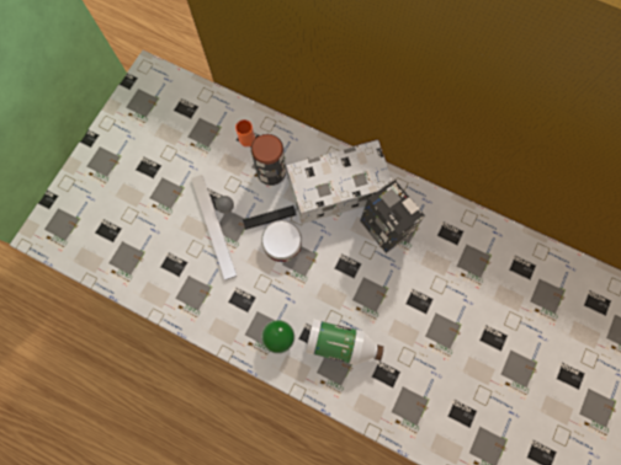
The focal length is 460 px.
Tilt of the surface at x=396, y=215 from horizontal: 0 degrees
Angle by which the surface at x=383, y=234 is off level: 90 degrees
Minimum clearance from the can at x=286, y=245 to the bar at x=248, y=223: 0.01 m
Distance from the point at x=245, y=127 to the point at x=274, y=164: 0.17 m
